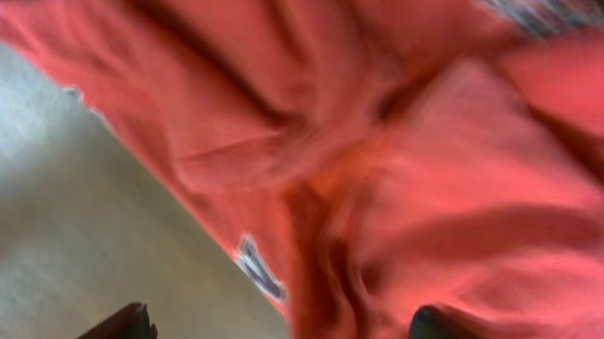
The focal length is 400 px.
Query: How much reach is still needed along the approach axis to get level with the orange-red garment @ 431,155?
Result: Roughly 9.6 cm.
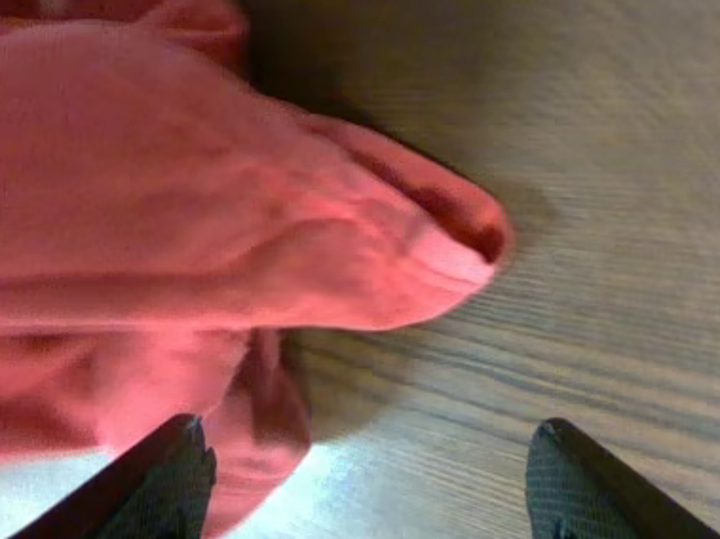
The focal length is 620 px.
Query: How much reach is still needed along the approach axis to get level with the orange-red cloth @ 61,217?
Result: Roughly 6.1 cm.
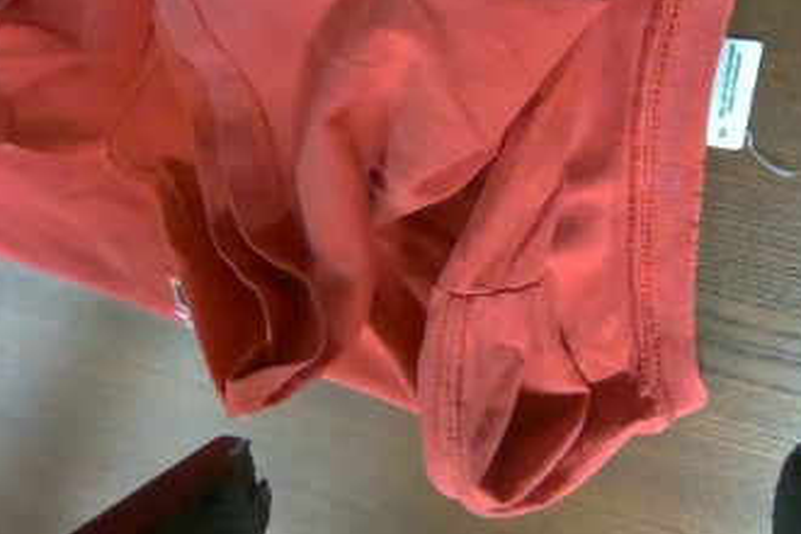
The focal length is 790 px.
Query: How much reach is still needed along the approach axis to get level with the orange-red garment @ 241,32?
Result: Roughly 15.8 cm.
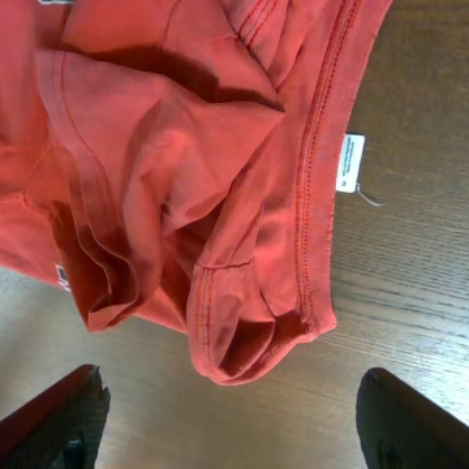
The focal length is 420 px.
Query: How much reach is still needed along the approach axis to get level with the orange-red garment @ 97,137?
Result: Roughly 17.1 cm.
